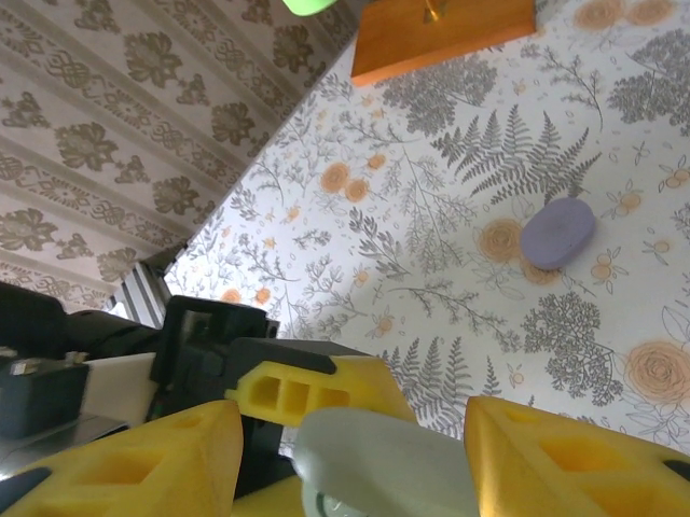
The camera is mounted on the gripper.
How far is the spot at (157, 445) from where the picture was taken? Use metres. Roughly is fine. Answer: 0.07 metres
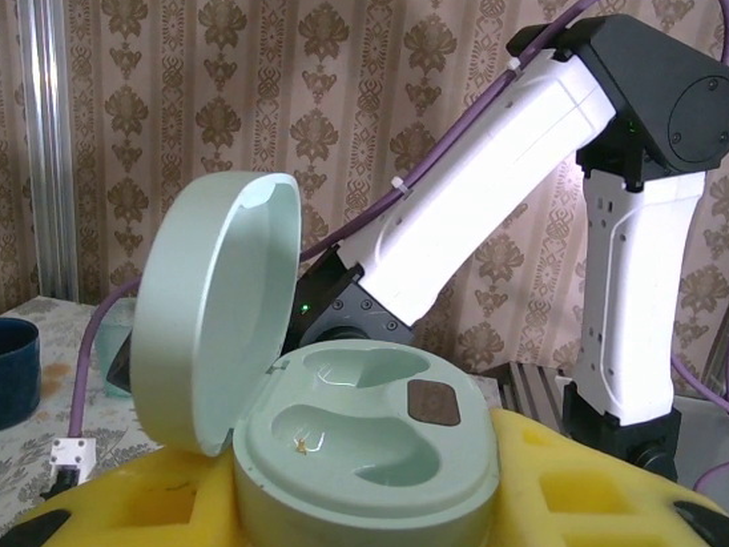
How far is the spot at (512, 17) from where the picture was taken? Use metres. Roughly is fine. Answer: 0.64 metres
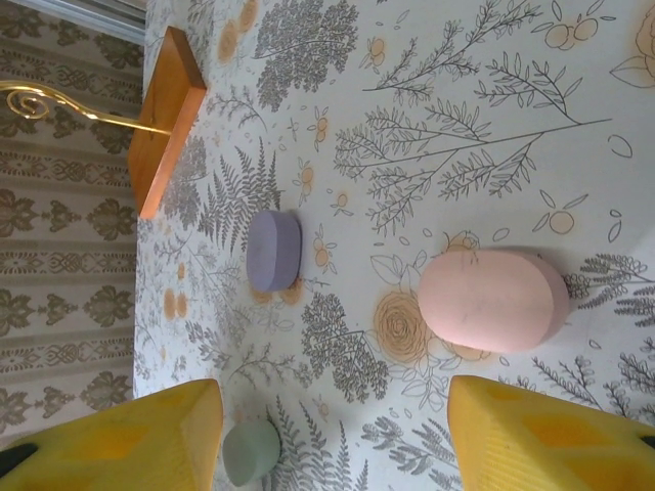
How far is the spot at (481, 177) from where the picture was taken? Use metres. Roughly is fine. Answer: 0.19 metres
